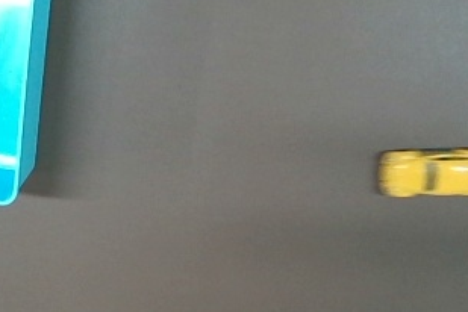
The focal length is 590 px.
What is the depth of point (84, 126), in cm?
61.4
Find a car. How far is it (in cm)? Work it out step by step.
Location: (449, 170)
Endpoints: (437, 149), (438, 195)
Size in the image = sqrt((438 - 437)^2 + (195 - 149)^2) = 46 px
True size ≈ 4.5 cm
Depth = focal length * true size / size in the image = 590 * 4.5 / 46 = 57.7 cm
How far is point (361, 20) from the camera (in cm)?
57.9
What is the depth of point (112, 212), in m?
0.63
